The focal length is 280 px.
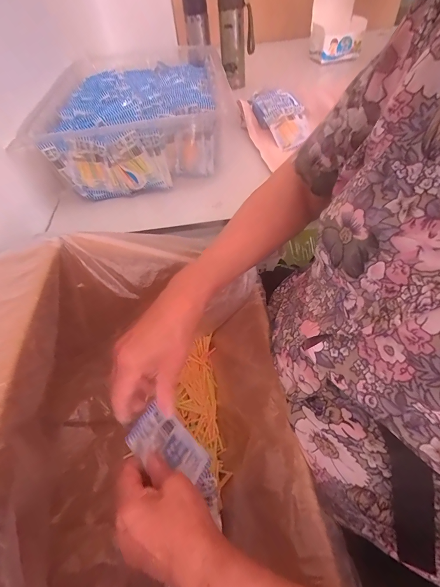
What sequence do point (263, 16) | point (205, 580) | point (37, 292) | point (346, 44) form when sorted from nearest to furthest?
point (205, 580) < point (37, 292) < point (346, 44) < point (263, 16)

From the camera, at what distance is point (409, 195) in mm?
173

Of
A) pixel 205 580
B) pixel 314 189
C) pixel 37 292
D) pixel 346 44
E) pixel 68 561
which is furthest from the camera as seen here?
pixel 346 44

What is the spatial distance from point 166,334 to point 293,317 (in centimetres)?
13.9

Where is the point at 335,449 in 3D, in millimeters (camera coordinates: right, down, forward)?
(98, 132, 235)

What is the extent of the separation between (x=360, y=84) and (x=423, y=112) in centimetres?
9.6

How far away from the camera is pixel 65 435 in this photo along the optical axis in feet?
1.414

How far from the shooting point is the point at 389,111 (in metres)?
0.188

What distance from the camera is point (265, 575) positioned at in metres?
0.194

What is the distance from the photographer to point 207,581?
0.640 feet

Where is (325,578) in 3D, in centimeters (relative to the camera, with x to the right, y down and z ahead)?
(8.3, 22.4, 21.9)

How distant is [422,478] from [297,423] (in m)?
0.100

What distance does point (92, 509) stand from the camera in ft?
1.231

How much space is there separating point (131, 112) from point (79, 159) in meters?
0.124

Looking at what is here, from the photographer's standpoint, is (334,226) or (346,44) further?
(346,44)

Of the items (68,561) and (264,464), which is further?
(68,561)

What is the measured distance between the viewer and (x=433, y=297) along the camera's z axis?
15.5 centimetres

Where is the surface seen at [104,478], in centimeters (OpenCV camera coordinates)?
(-16.2, 25.9, 39.7)

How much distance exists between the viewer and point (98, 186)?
524 mm

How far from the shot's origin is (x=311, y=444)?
25.5 centimetres

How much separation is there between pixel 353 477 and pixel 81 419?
0.388 metres

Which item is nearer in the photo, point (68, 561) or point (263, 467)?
point (263, 467)

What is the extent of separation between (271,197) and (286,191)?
1.7 cm
